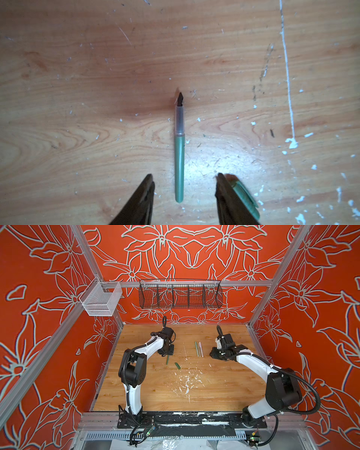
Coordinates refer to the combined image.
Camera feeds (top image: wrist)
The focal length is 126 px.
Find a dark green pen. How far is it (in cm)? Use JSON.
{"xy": [179, 165], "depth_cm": 14.4}
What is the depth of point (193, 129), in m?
0.146
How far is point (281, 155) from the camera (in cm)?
15.6
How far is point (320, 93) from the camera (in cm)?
14.5
